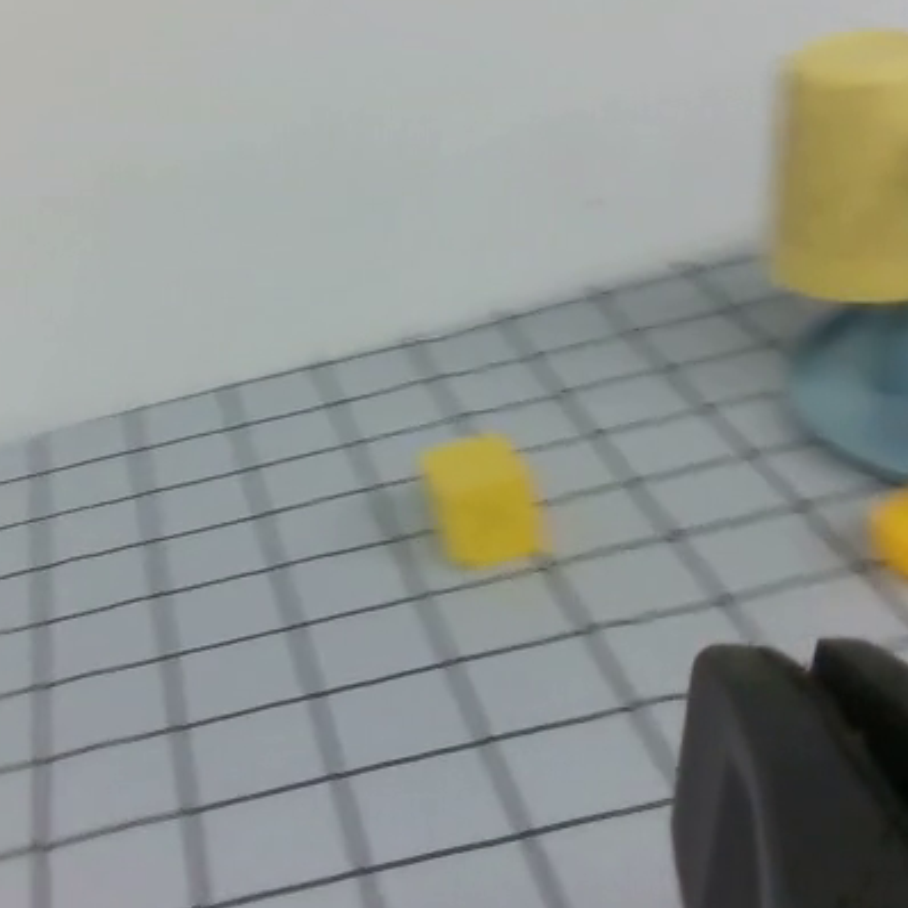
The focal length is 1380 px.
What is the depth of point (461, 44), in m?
0.64
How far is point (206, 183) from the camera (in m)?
0.65
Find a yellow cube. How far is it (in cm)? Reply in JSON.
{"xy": [480, 491], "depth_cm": 50.4}
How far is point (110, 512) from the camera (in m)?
0.61
